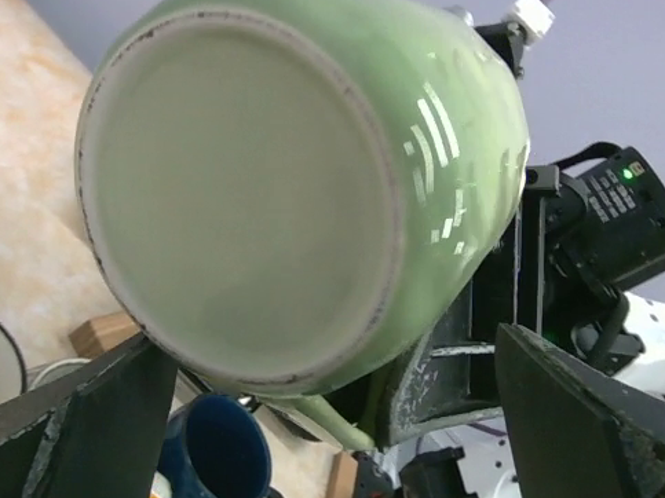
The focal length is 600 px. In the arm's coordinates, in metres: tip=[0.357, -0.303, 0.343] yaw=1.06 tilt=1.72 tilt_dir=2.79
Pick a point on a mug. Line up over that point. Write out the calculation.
Mug: pixel (302, 101)
Spot straight below the gripper: (334, 339)
Error right in the picture: about -0.052 m
Error up in the picture: about -0.017 m (measured parallel to the ground, though from here the point appears above the landing spot)
Picture right, in the arm's axes = (cos(yaw), sin(yaw)) = (cos(1.06), sin(1.06)) = (0.489, 0.872)
Picture up, in the arm's axes = (-sin(yaw), cos(yaw)) = (-0.872, 0.489)
Move = error right * picture right + error up * picture up = -0.052 * (0.489, 0.872) + (-0.017) * (-0.872, 0.489) = (-0.011, -0.054) m
New position = tip + move = (0.357, -0.303) + (-0.011, -0.054) = (0.346, -0.357) m
Distance to move = sqrt((-0.011)^2 + (-0.054)^2) = 0.055 m
Lined up to begin with (within 0.02 m)? 0.055 >= 0.02, so no
